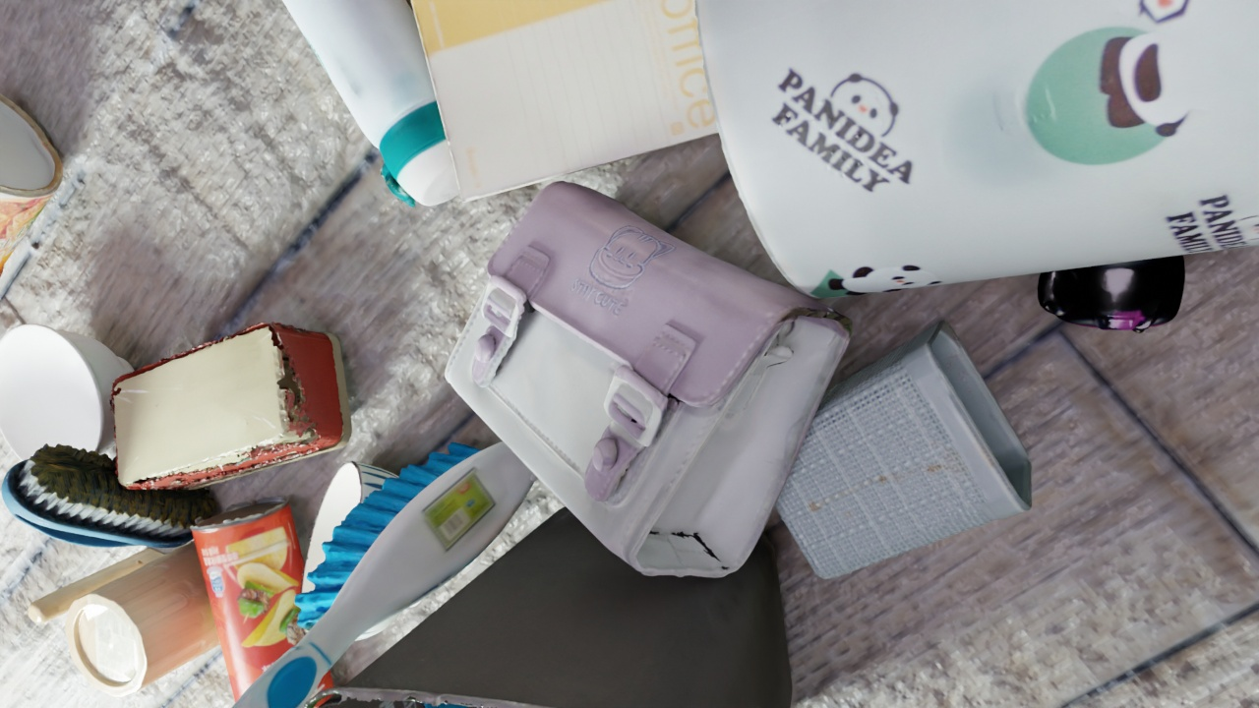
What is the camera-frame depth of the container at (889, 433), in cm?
46.9
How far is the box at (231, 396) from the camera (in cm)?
62.6
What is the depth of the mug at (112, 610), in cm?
68.4
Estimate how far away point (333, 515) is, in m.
0.571
